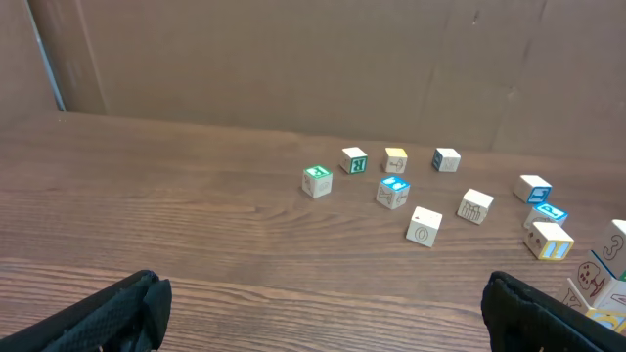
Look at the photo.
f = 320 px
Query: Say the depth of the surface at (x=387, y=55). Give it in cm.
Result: 54.6
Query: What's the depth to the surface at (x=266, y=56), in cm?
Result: 57.1
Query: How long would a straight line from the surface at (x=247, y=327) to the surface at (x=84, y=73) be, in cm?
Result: 64.1
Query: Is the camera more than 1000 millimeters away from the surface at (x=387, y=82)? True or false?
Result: False
